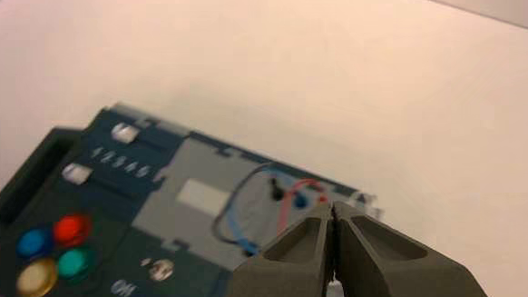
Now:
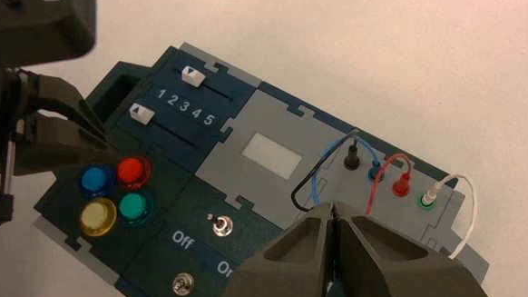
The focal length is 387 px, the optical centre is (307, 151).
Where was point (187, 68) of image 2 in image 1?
[120, 125]
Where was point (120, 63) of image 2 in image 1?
[54, 129]
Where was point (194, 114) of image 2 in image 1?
[128, 168]
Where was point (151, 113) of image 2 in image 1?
[86, 172]
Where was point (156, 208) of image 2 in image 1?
[95, 262]
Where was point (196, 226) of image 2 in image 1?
[136, 274]
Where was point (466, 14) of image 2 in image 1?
[377, 50]
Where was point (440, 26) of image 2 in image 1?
[355, 62]
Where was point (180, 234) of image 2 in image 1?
[120, 284]
